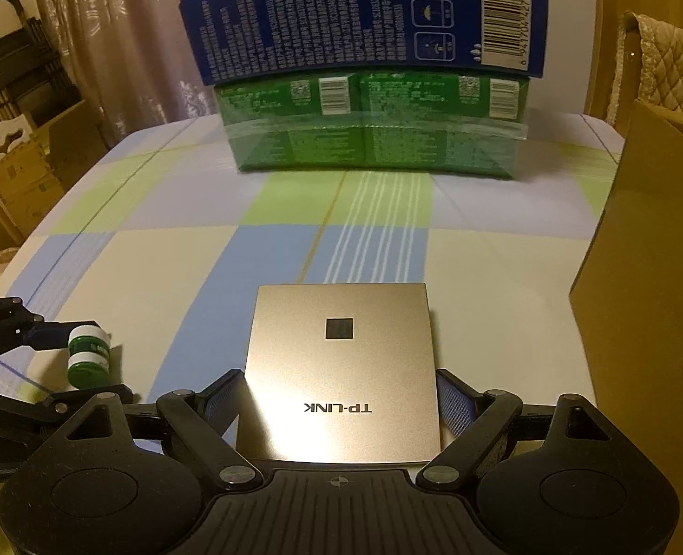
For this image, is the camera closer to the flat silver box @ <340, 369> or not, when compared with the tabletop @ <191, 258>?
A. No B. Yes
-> B
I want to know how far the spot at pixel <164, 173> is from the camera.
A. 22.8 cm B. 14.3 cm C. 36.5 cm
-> C
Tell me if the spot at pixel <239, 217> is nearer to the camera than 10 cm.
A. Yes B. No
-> B
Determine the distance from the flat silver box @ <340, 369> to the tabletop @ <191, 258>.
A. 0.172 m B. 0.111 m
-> A
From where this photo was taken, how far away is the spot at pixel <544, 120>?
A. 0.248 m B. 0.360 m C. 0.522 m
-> B
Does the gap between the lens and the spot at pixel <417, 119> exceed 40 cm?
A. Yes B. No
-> B
